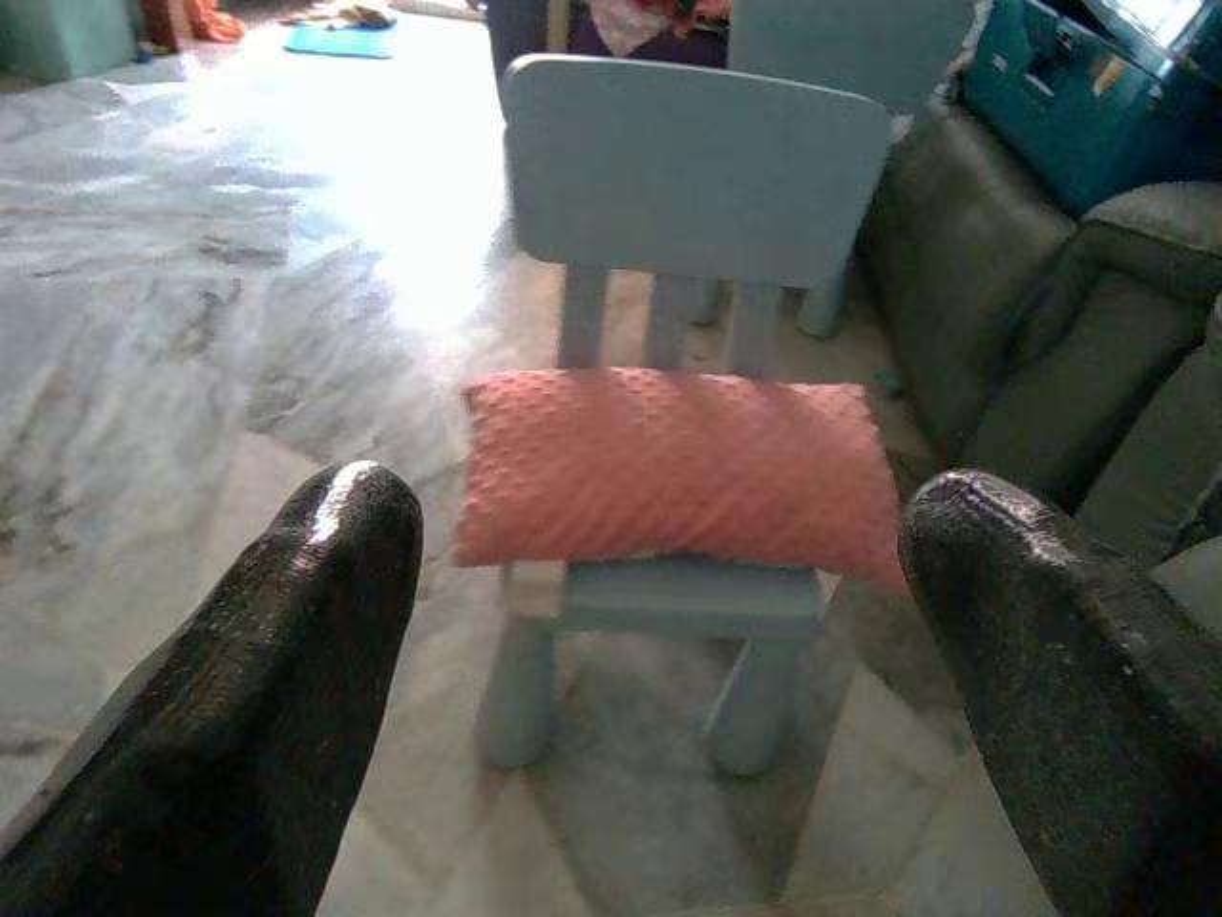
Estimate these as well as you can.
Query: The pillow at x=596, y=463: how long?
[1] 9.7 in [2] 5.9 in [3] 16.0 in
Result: 3
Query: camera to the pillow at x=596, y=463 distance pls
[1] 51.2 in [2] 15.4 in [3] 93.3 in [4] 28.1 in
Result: 4
